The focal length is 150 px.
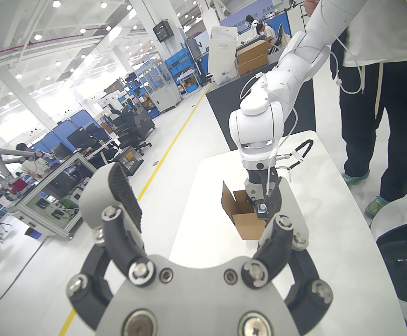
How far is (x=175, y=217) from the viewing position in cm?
164.1

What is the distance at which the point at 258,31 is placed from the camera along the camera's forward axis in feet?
11.96

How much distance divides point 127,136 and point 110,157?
1032 millimetres

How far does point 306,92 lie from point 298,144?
678 mm

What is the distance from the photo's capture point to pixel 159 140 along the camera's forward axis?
385.4 centimetres

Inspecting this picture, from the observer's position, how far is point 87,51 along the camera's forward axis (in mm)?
6279

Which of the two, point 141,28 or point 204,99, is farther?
point 141,28

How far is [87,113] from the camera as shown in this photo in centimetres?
652.1

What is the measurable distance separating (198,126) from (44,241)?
3894 millimetres

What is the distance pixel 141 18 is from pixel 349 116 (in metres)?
8.18

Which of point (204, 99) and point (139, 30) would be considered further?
point (139, 30)

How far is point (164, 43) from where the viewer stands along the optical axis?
20.356 feet

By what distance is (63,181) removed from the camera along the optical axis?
283.3 cm

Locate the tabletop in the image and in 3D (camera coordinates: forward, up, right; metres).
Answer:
[318, 203], at (0.445, -0.101, 0.362)

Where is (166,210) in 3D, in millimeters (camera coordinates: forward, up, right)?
(1791, -476, -375)

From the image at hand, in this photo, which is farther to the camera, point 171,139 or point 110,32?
point 110,32

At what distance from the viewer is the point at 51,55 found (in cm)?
549.6

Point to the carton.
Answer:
(246,222)

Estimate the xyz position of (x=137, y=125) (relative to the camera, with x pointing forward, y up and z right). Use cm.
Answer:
(415.6, 122.1, -167.6)
